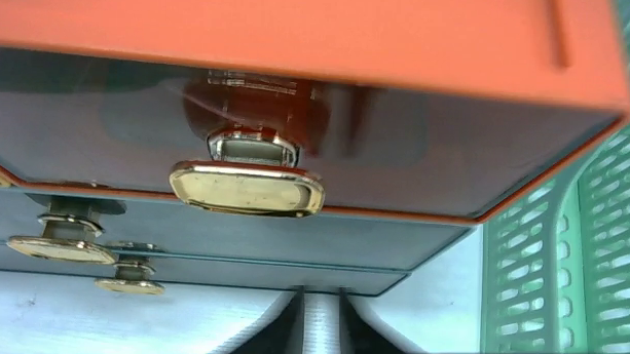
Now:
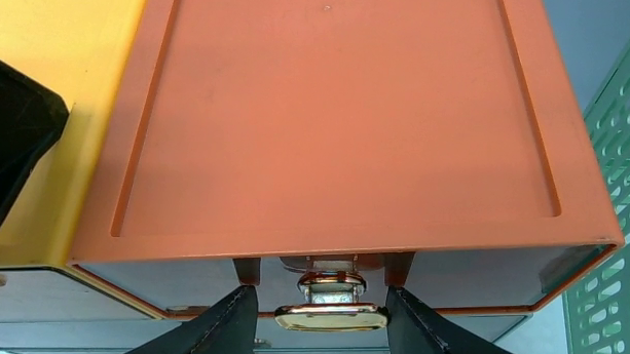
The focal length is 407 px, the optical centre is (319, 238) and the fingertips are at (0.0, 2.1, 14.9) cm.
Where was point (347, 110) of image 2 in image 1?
out of view
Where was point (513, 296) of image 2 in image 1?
[464, 199]
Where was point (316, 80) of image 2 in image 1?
out of view
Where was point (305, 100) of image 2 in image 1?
out of view
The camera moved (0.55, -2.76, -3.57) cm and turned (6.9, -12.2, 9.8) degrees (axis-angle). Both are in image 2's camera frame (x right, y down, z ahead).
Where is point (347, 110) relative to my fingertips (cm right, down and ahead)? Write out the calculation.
Match in image 1: out of view, so can't triangulate
Depth ≈ 13.8 cm
Right of the camera = (x - centre x) * depth / focal length = (347 - 319) * 13.8 / 407 = 0.9 cm
Down from the camera = (y - centre y) * depth / focal length = (110 - 238) * 13.8 / 407 = -4.3 cm
Offset = (right, down, depth) - fingertips = (0.9, -4.3, 13.8) - (0.0, 2.1, 14.9) = (0.9, -6.4, -1.1) cm
Between the fingers? no
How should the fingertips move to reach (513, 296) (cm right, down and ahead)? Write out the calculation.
Match in image 1: (464, 199)
Lens distortion: small
With the camera's turn undone = (464, 199) rotated by (-6.9, 12.2, -9.8) degrees = (564, 212)
Parallax in y = 212 - 296 = -84 px
Pixels from centre = 212 - 238 = -26 px
Depth = (focal length * move down - pixels from centre * move ahead) / parallax = (407 * (-2.76) - (-26) * (-3.57)) / (-84) = (-1123.32 - 92.82) / (-84) = -1216.14 / (-84) = 14.5 cm
Right of the camera = (x - centre x) * depth / focal length = (513 - 319) * 14.5 / 407 = 6.9 cm
Down from the camera = (y - centre y) * depth / focal length = (296 - 238) * 14.5 / 407 = 2.1 cm
Offset = (right, down, depth) - fingertips = (6.9, 2.1, 14.5) - (0.0, 2.1, 14.9) = (6.9, 0.0, -0.4) cm
Between the fingers? no
